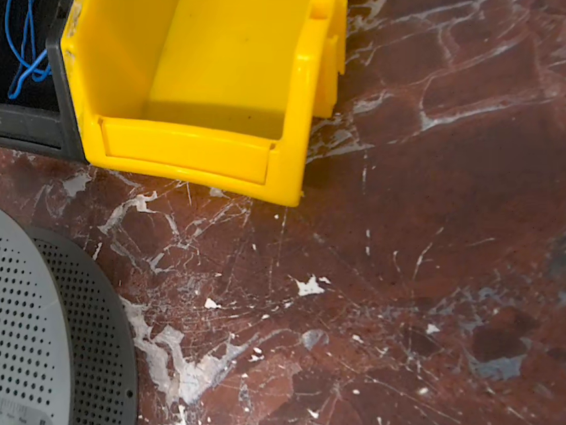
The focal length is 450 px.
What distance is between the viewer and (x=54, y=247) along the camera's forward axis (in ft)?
0.846

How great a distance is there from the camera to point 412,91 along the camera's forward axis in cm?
25.5

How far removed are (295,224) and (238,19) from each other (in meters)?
0.124

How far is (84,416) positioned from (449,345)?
0.182m

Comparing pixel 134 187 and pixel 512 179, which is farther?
pixel 134 187

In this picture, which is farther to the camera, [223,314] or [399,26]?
[399,26]

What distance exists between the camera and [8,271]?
7.34 inches

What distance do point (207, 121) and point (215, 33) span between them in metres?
0.055

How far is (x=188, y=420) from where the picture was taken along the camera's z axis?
0.224 metres

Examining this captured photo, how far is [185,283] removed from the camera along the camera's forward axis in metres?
0.243

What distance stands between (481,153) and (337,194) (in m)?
0.061

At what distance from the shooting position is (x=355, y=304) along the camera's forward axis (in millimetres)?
231

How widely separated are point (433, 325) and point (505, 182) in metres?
0.066

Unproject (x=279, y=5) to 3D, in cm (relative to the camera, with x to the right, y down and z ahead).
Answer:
(-0.5, -11.1, 27.6)

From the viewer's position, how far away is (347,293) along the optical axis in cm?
23.2

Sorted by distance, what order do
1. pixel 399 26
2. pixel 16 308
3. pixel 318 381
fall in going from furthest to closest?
1. pixel 399 26
2. pixel 318 381
3. pixel 16 308

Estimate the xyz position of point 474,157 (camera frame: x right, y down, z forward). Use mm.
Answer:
(79, -23, 242)

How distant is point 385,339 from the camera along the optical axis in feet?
0.739

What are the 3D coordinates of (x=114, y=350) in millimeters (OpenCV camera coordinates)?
(-93, 73, 235)

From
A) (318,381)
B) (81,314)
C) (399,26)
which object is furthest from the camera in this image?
(399,26)

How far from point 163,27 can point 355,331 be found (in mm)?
202

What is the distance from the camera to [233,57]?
27.3cm

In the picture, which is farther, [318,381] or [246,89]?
[246,89]
